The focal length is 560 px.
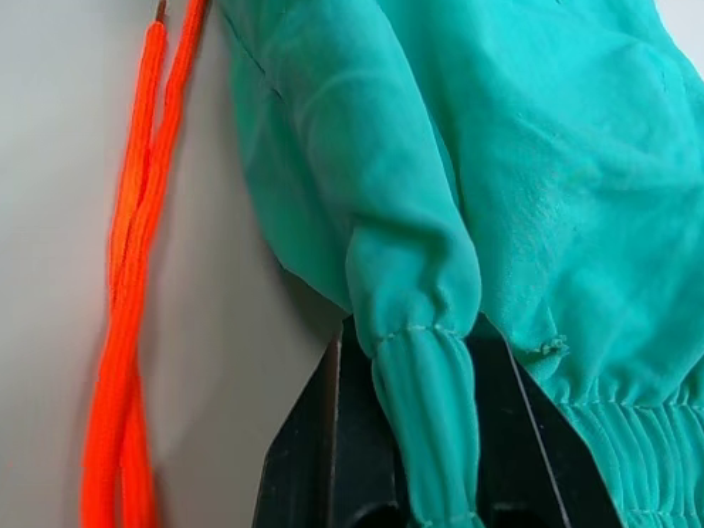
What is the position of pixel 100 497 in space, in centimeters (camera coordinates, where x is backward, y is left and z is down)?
(-9.1, 4.1, 3.8)

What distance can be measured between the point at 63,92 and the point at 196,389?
0.084 metres

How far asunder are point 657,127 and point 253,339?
0.114 meters

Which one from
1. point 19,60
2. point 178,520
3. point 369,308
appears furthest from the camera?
point 19,60

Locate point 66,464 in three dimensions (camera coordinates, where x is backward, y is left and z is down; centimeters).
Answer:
(-9.9, 5.0, 3.5)

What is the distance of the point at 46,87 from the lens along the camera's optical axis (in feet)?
0.456

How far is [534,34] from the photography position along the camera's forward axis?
0.454 feet

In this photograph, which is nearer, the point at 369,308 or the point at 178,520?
the point at 369,308

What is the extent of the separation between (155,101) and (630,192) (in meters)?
0.119

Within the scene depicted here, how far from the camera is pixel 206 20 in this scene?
0.172 m

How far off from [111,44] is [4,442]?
4.15 inches

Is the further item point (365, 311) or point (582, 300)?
point (582, 300)

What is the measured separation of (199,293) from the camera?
12.2 centimetres

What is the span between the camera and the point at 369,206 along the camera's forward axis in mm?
74

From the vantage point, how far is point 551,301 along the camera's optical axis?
0.102 metres

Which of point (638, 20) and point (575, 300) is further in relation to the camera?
point (638, 20)

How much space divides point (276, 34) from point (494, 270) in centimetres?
5.7

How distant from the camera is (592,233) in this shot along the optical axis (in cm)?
11.0

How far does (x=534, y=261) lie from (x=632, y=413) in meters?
0.036

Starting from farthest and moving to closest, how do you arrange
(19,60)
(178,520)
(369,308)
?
(19,60)
(178,520)
(369,308)

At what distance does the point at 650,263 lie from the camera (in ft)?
0.372

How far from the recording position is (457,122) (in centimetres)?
10.7

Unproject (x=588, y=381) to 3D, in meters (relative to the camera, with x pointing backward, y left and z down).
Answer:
(-0.101, -0.044, 0.022)
